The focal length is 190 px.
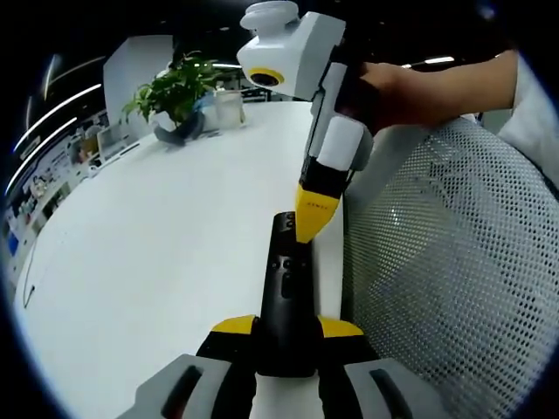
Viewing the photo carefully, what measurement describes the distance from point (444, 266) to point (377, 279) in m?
0.062

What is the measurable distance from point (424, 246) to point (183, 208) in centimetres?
27.5

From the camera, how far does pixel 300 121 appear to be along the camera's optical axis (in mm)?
590

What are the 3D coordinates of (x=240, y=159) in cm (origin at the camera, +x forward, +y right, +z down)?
(33.8, -9.5, -12.8)

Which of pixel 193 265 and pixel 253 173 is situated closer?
pixel 193 265

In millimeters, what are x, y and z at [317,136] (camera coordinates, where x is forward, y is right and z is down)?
(94, 16, -49)

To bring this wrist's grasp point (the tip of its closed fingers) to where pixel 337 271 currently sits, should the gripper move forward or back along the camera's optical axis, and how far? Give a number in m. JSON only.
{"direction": "forward", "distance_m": 0.032}

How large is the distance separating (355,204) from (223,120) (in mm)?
534

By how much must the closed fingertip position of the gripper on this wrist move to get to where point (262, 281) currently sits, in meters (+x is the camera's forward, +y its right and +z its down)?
(0.027, -0.020, -0.002)

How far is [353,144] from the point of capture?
0.298 feet

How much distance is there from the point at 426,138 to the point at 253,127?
535mm

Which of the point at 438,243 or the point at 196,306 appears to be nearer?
the point at 438,243

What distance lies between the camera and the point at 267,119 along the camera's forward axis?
63.6 centimetres

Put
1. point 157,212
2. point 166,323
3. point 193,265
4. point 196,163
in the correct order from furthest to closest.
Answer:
point 196,163 → point 157,212 → point 193,265 → point 166,323

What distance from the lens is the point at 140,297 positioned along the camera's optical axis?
0.419ft

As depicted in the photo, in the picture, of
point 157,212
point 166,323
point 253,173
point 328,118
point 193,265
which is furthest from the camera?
point 253,173

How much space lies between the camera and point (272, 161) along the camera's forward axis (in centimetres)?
32.7

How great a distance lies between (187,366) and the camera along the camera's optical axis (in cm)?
4.7

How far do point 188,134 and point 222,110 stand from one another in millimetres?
137

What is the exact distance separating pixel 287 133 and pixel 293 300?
1.508 ft

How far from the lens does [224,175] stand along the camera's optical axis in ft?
0.960

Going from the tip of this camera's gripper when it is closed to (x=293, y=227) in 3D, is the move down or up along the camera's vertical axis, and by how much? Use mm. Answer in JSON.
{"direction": "up", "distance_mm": 48}

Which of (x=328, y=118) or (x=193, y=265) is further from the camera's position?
(x=193, y=265)

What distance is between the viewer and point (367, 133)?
9.1 centimetres

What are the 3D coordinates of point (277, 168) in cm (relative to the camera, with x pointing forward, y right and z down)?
(30.5, -2.0, -9.6)

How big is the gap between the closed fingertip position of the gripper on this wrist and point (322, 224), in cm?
5.7

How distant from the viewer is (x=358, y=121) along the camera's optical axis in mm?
84
